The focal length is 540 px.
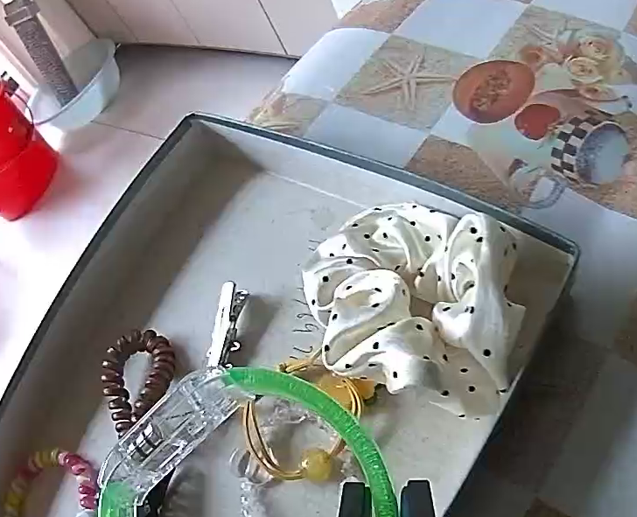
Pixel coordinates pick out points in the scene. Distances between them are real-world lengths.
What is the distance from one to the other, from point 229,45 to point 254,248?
1.117 metres

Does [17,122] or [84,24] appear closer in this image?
[17,122]

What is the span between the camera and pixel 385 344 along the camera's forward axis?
0.566 ft

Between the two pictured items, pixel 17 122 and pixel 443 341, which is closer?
pixel 443 341

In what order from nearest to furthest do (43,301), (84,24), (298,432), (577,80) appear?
(298,432)
(577,80)
(43,301)
(84,24)

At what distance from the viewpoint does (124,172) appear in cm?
128.8

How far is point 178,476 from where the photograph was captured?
8.68 inches

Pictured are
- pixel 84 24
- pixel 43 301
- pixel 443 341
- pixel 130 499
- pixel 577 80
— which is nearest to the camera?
pixel 130 499

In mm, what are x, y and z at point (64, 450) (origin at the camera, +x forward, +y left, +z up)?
(249, 137, -93)

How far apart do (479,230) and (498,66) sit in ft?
0.494

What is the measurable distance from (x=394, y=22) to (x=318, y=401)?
283mm

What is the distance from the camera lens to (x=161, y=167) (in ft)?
0.924

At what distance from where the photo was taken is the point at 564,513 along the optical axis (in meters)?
0.168

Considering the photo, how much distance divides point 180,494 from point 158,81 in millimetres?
1400

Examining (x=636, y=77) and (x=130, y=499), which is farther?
(x=636, y=77)

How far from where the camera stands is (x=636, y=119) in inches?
9.55

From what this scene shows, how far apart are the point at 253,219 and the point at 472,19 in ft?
0.617

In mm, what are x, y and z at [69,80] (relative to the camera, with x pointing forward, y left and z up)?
(1418, 735, 550)

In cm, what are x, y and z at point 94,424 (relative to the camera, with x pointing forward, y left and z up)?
(24.9, 11.6, -7.9)

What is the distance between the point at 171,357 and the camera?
243 millimetres

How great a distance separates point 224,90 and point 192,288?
1.111m

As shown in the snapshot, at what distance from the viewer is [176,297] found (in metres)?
0.267

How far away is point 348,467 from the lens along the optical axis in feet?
0.644
